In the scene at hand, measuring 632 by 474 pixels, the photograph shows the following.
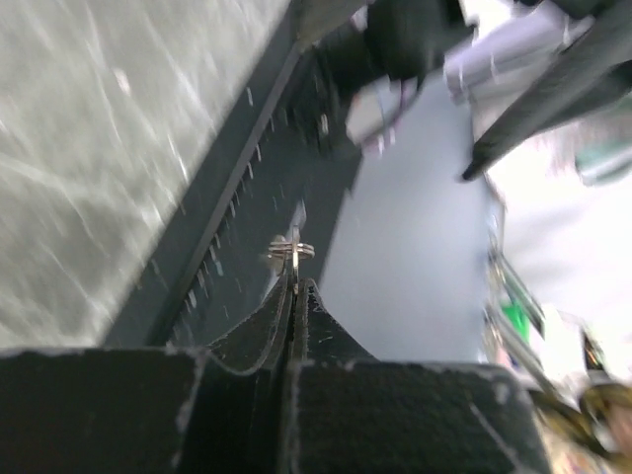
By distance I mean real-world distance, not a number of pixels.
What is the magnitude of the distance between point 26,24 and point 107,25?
5.0cm

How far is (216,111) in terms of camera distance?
12.67 inches

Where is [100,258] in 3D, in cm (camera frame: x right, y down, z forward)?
(-13.5, 1.2, 24.1)

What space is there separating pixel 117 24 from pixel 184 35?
54mm

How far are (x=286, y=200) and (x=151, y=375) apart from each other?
1.084ft

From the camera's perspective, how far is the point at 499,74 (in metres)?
0.648

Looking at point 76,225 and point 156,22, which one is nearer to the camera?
point 76,225

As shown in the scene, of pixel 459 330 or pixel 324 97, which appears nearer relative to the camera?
pixel 324 97

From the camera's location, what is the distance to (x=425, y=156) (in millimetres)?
582

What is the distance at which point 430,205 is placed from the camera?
22.42 inches

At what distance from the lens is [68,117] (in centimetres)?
23.9

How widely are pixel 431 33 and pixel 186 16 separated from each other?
20.4 centimetres

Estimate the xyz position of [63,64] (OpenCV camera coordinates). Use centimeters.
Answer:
(-15.9, -11.1, 24.2)

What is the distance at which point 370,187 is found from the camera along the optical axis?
1.515 ft

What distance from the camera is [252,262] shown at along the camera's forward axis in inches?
12.69

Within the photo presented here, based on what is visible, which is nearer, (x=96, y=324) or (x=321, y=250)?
(x=96, y=324)

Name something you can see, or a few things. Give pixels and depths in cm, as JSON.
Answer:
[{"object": "small silver key", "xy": [293, 251], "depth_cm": 12.9}]

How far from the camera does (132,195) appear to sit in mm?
262
